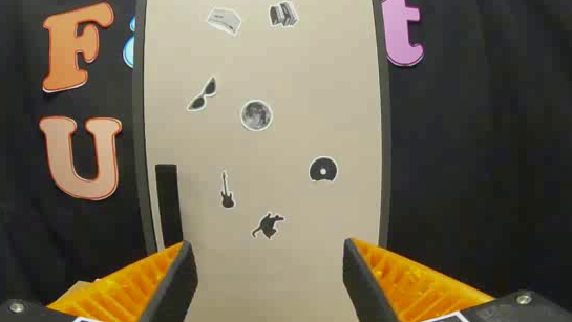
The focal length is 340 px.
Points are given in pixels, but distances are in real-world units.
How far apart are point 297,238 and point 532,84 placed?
3.352 feet

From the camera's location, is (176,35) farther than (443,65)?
No

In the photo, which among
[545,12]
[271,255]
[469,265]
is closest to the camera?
[271,255]

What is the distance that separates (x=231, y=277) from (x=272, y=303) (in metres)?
0.086

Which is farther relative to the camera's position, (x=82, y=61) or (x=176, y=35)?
(x=82, y=61)

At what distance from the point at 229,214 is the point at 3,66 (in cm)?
102.4

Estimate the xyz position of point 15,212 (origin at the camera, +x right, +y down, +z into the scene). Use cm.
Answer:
(-86.3, 24.3, 85.6)

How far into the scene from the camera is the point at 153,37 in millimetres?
407

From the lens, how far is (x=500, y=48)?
3.327ft

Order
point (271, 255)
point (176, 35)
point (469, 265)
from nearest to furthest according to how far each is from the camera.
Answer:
point (176, 35)
point (271, 255)
point (469, 265)

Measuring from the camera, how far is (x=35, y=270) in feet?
2.873

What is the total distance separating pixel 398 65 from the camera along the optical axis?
101.5cm

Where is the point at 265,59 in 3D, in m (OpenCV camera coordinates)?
(-0.027, -0.154, 0.436)

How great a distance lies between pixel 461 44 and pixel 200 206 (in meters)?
1.072

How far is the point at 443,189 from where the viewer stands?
1070 millimetres

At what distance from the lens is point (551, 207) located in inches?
34.52

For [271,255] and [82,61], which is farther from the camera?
[82,61]

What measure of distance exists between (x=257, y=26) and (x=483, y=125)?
0.973m

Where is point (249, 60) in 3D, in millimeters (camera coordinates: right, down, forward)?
(-48, -152, 433)

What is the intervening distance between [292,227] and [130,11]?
886 millimetres

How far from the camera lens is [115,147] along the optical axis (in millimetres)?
889

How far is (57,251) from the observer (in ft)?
2.977

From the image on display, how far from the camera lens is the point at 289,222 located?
1.572 ft
